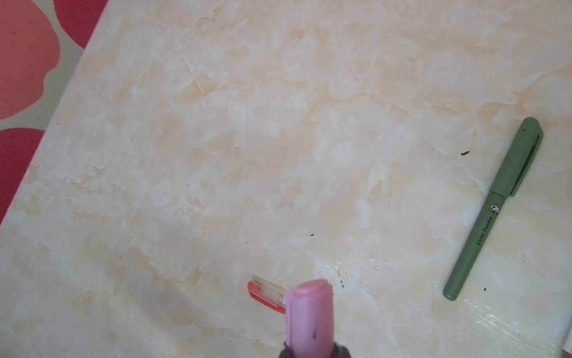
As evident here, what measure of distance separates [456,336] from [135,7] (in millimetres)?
558

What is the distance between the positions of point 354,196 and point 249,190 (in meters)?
0.112

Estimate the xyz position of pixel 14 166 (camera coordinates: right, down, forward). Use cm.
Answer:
(-45.0, -1.8, 54.8)

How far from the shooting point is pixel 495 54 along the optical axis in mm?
237

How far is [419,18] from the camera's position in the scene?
27.4 centimetres

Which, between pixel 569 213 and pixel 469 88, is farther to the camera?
pixel 469 88

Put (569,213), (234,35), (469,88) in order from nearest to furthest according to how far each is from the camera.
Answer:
(569,213), (469,88), (234,35)

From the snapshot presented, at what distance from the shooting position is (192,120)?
37.4 centimetres

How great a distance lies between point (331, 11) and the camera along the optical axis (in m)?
0.320

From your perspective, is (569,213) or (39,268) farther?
(39,268)

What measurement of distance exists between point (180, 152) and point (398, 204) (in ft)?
0.844

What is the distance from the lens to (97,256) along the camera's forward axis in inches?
15.53

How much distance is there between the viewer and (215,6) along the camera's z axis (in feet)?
1.316

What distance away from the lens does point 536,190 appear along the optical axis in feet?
0.667

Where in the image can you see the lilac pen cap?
[310, 323]

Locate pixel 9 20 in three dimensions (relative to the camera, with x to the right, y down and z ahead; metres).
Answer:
(-0.399, -0.214, 0.487)

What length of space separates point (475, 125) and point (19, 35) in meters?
0.633

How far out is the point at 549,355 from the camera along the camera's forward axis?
0.180 metres
